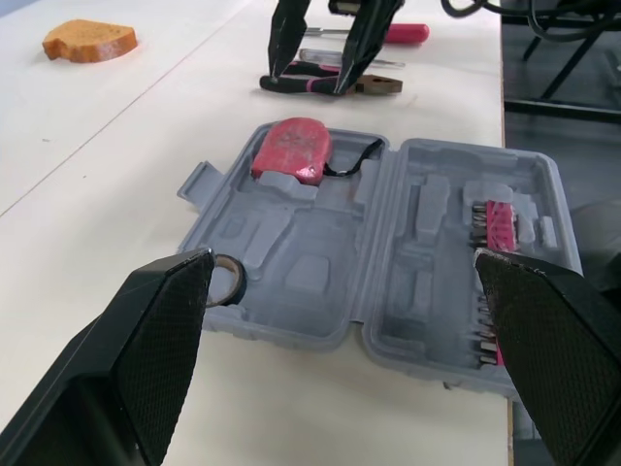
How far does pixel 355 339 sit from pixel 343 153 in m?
0.178

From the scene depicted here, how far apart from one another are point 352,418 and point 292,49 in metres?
0.292

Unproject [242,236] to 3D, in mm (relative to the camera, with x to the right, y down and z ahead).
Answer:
(-51, 4, 274)

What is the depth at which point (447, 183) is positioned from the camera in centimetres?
29.2

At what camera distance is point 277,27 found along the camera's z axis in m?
0.311

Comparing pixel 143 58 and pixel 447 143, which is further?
pixel 143 58

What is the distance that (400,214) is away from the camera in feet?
0.881

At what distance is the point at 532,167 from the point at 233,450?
29.2 cm

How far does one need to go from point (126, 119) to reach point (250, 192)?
0.211 meters

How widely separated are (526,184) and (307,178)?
0.571 ft

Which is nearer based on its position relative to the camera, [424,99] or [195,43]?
[424,99]

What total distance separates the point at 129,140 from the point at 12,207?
12.0 centimetres

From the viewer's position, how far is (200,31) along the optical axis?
588mm

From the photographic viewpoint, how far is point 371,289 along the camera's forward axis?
0.728 feet

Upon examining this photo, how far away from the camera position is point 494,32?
512 mm

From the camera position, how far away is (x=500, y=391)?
0.184m

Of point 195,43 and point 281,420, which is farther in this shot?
point 195,43

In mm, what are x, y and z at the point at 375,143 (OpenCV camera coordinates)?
(55, -76, 326)

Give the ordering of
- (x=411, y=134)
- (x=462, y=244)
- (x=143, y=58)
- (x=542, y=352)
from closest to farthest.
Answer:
(x=542, y=352) → (x=462, y=244) → (x=411, y=134) → (x=143, y=58)

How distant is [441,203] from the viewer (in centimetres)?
27.7

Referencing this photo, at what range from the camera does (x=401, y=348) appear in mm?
197

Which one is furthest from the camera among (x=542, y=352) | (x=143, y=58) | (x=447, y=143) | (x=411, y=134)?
(x=143, y=58)

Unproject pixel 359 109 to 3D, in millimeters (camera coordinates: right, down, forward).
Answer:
(50, -129, 400)
